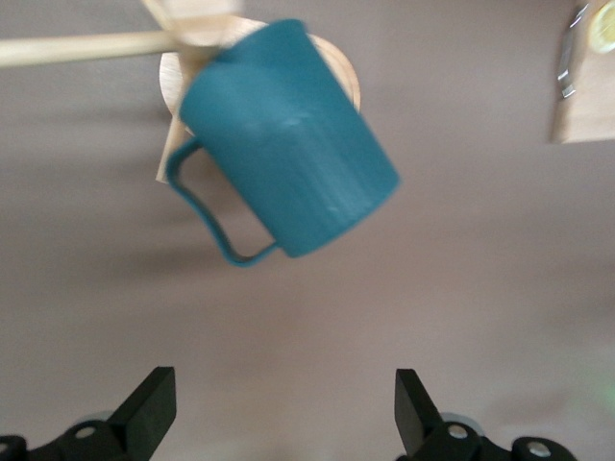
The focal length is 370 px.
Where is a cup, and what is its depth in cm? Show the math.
Location: (267, 109)
Edge pixels: (210, 63), (325, 243)
Span in the image = sqrt((325 - 210)^2 + (243 - 63)^2) = 214 px
True span ≈ 9.2 cm
Depth = focal length * true span / span in the image = 370 * 9.2 / 214 = 15.9 cm
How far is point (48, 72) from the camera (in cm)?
34.9
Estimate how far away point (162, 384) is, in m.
0.137
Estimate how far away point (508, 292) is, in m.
0.616
